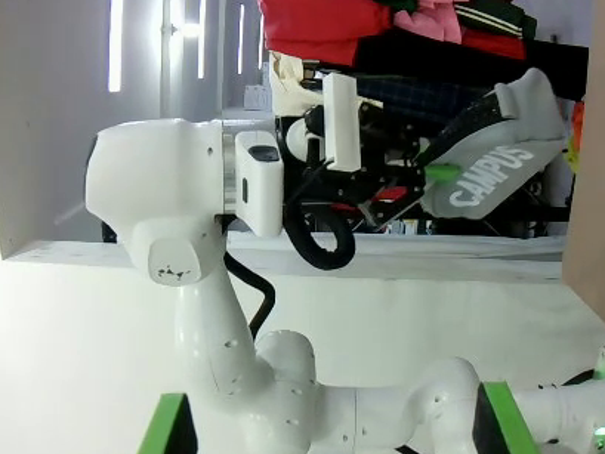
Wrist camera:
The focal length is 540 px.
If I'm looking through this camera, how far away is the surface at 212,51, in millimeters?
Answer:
5287 mm
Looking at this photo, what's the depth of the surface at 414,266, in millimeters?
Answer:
1983 mm
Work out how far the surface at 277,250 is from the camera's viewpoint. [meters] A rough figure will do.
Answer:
2.15 m
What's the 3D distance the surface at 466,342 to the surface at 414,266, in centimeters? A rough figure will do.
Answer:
36 cm
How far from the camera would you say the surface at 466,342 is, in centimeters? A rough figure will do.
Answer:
196 cm
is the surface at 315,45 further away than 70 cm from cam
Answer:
yes
